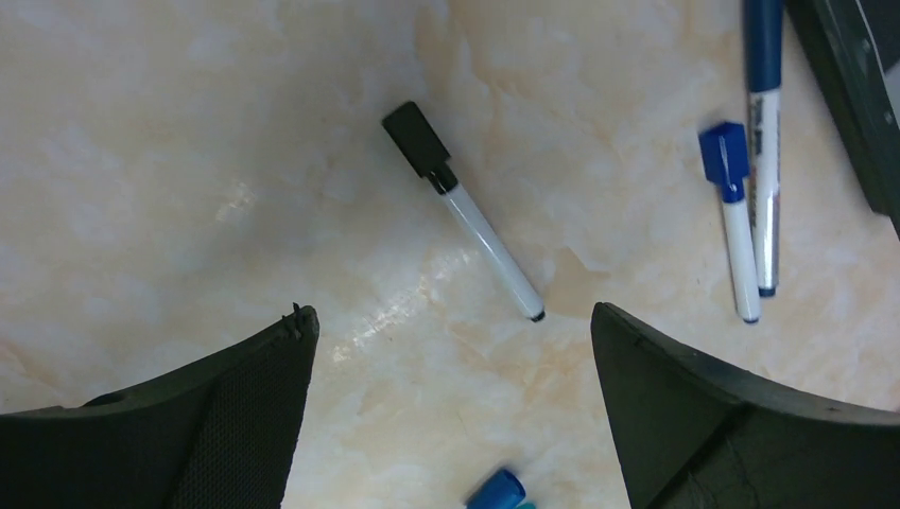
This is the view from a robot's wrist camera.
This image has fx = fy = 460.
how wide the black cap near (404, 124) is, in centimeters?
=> Approximately 1.3 cm.
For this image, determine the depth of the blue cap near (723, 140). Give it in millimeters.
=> Approximately 181 mm.
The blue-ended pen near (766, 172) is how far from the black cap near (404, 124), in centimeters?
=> Approximately 15.5 cm.
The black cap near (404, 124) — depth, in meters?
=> Approximately 0.150 m.
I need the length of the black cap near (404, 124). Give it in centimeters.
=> Approximately 3.3 cm.
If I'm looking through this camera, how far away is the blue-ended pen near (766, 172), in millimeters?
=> Approximately 193 mm.
